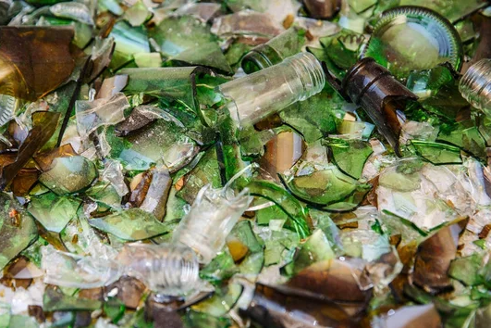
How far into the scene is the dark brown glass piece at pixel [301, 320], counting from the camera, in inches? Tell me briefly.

19 in or so.

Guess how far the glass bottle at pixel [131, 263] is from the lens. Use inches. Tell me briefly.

Close to 20 in.

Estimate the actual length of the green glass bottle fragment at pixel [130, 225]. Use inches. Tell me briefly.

Probably 2 in.

